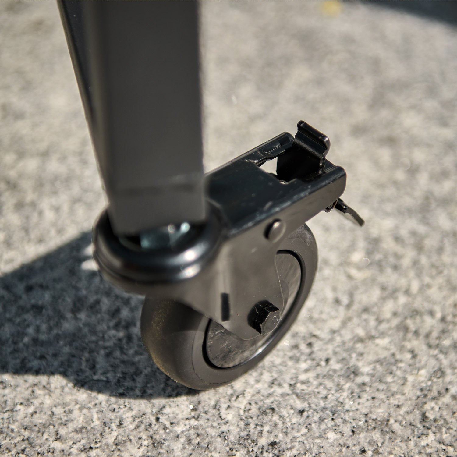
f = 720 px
Q1. Tell me how wide the wheel axle bolt at <264, 317> is. [inches] Answer in JSON.
A1. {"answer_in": 0.5}

Q2. How big is the black plastic wheel at <210, 340> along its longest side? [inches] Answer in JSON.
A2. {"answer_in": 3.1}

Q3. What is the depth value of the black plastic wheel at <210, 340>? [inches] Answer in JSON.
A3. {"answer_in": 11.7}

Q4. What's the distance between the wheel axle bolt at <264, 317> and the black plastic wheel at <210, 340>? [inches] Answer in JSON.
A4. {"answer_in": 0.9}

